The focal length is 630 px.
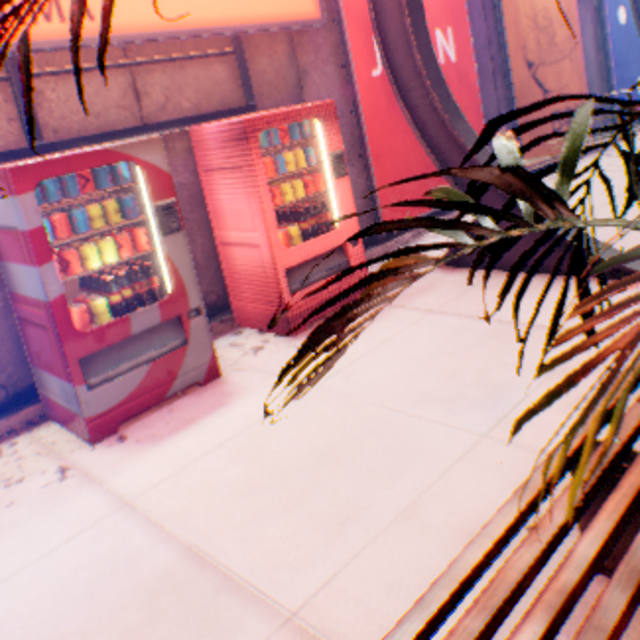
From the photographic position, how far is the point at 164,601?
3263 mm

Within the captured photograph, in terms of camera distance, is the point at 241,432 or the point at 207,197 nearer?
the point at 241,432

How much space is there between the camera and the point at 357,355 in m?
5.29

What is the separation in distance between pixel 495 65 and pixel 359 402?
7.10m

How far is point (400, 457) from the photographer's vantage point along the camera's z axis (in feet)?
12.6

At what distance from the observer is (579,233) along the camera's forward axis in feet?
5.32

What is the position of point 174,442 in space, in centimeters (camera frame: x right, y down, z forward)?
(-98, 78, 466)

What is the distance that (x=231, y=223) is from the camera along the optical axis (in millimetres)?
6026

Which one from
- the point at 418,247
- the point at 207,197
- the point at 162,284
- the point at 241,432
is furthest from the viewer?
the point at 207,197

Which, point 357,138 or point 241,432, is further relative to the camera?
point 357,138

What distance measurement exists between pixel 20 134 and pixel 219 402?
8.88 feet

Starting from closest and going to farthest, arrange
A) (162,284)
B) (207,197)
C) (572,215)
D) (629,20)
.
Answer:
(572,215), (162,284), (207,197), (629,20)

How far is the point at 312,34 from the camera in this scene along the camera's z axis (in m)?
6.94

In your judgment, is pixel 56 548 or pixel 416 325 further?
pixel 416 325

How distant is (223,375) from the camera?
5541mm

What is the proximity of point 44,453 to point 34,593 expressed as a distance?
156cm

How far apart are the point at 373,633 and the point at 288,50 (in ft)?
19.2

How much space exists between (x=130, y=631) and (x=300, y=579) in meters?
0.76

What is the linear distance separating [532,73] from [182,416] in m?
8.24

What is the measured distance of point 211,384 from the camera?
17.7 ft

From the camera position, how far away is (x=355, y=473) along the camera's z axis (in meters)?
3.81

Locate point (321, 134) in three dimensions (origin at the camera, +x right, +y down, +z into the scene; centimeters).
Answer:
(3, -182, 592)

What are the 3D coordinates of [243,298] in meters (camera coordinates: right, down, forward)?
(-0.74, -0.27, 6.37)
